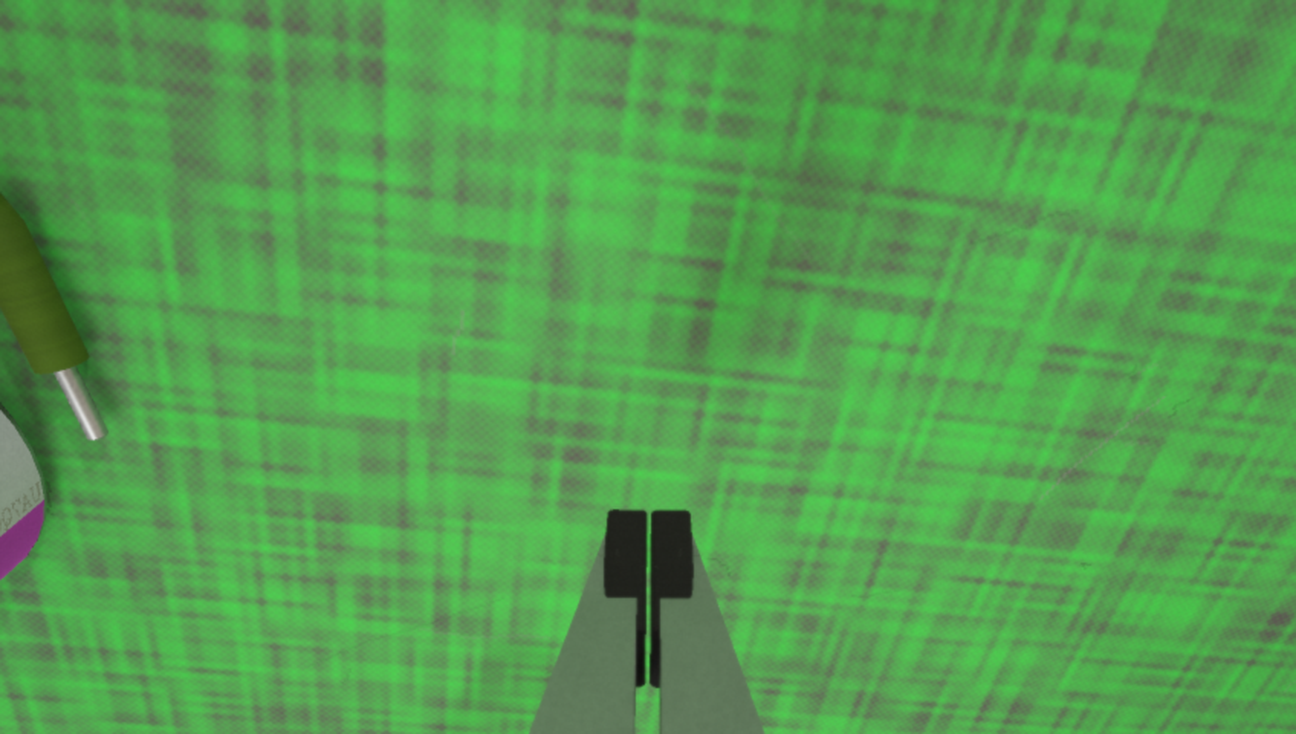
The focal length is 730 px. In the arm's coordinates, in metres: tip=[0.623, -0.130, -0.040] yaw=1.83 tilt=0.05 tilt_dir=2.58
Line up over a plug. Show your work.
Plug: pixel (43, 318)
Spot straight below the gripper: (644, 446)
Gap right in the picture ≈ -0.119 m
Gap up in the picture ≈ 0.036 m
Picture right, in the arm's axes = (cos(yaw), sin(yaw)) = (cos(1.83), sin(1.83)) = (-0.256, 0.967)
Picture up, in the arm's axes = (-sin(yaw), cos(yaw)) = (-0.967, -0.256)
Move = gap right * picture right + gap up * picture up = -0.119 * (-0.256, 0.967) + 0.036 * (-0.967, -0.256) = (-0.004, -0.124) m
Goal = tip + move = (0.623, -0.130) + (-0.004, -0.124) = (0.619, -0.254) m
Distance to move = sqrt((-0.004)^2 + (-0.124)^2) = 0.124 m
Lined up before moving (within 0.02 m)? 0.124 >= 0.02, so no
